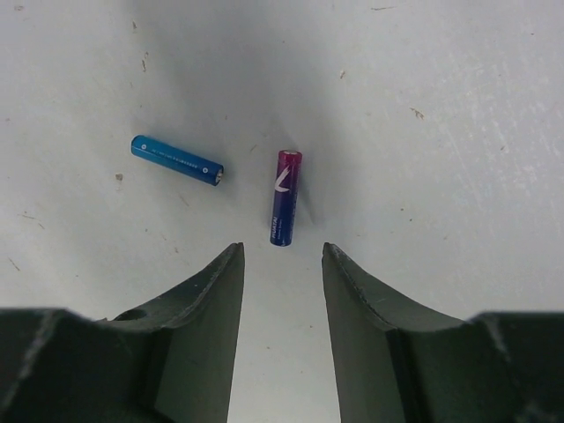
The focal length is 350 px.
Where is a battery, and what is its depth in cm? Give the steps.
Pixel: (145, 147)
Edge pixels: (131, 142), (221, 176)
Size in the image = sqrt((221 - 131)^2 + (176 - 142)^2) = 96 px
True size ≈ 4.5 cm
Distance = focal length * true size / size in the image = 350 * 4.5 / 96 = 16.4 cm
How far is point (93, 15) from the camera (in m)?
0.152
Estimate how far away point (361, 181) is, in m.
0.152
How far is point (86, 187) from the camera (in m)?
0.183
